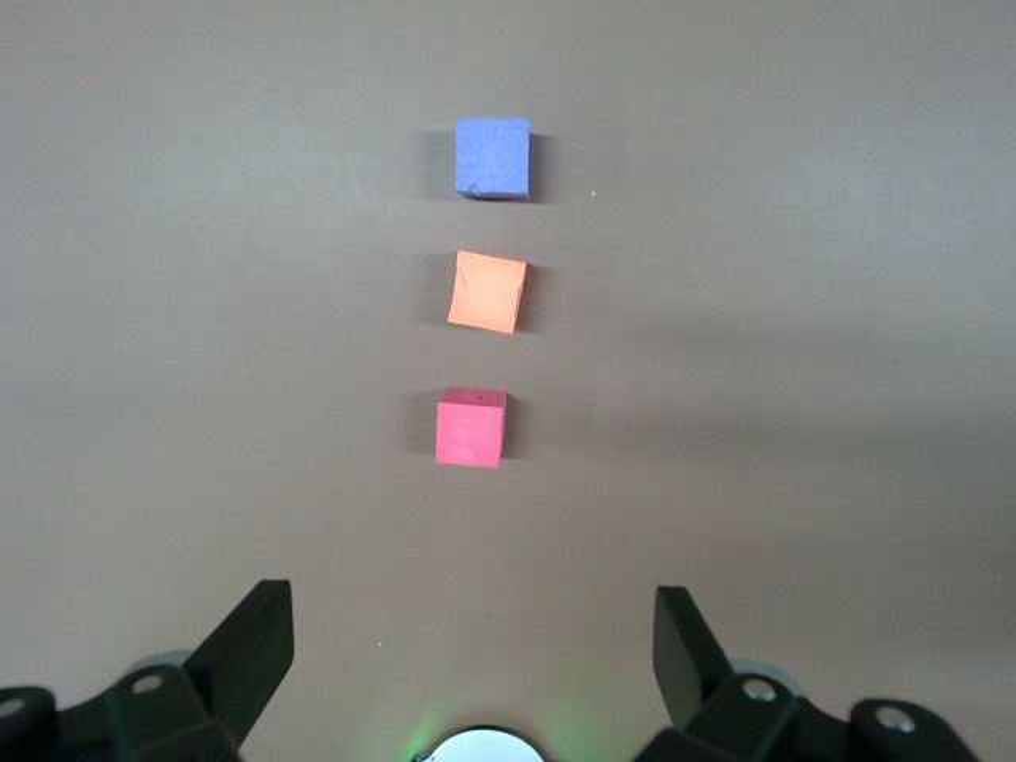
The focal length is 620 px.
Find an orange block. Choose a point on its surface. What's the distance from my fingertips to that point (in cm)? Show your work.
Where the fingertips would meet: at (474, 620), depth ≈ 16.4 cm
Orange block: at (488, 281), depth ≈ 53.9 cm
Forward = object depth − fingertip depth = 53.9 − 16.4 = 37.5 cm
Right of the fingertips ≈ -1.1 cm
Down from the fingertips ≈ -15.5 cm
Straight-line distance = √(forward² + right² + down²) = √(37.5² + (-1.1)² + (-15.5)²) = 40.6 cm
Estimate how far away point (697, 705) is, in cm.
11.6
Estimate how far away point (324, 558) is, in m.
0.671
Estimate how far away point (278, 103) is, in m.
0.565
